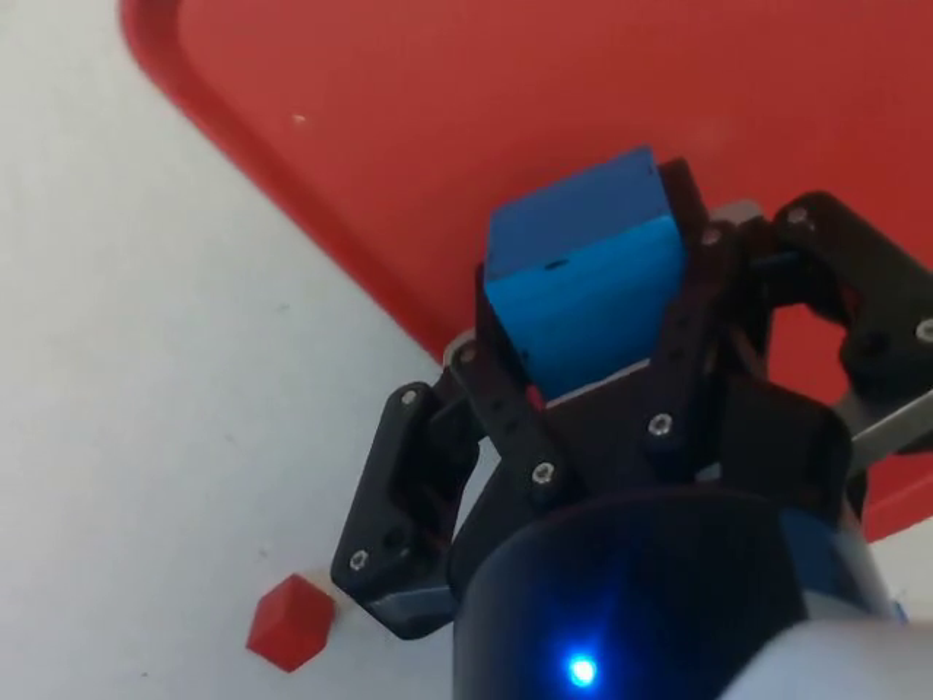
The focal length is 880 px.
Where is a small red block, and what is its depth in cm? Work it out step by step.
Pixel: (290, 621)
Edge pixels: (260, 602), (324, 645)
Apparent size = √((324 - 260)² + (645 - 602)²) = 77 px
Actual size ≈ 4.0 cm
Distance = focal length · actual size / apparent size = 880 · 4.0 / 77 = 45.7 cm
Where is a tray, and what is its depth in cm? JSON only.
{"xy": [379, 131], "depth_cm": 32.9}
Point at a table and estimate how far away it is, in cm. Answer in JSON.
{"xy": [161, 409], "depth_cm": 39.8}
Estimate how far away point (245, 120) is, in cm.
32.6
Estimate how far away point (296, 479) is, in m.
0.417
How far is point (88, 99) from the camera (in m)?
0.328
